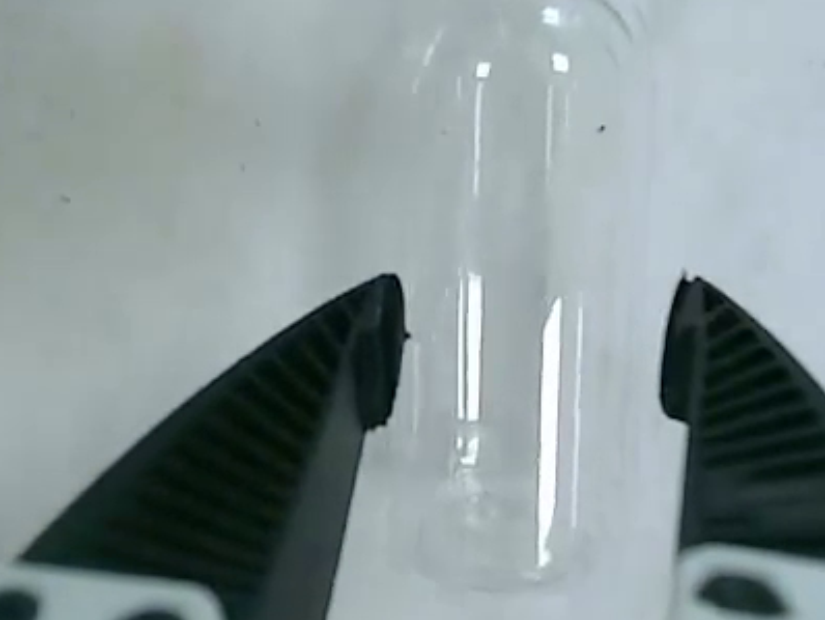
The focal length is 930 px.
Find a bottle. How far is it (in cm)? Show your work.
Location: (525, 139)
Endpoints: (409, 230), (631, 233)
Span in the image = sqrt((631 - 409)^2 + (233 - 230)^2) = 222 px
Actual span ≈ 4.4 cm
Distance = focal length * actual span / span in the image = 930 * 4.4 / 222 = 18.4 cm
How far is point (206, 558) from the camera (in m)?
0.085
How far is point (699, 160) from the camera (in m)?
0.185
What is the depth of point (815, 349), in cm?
19.2
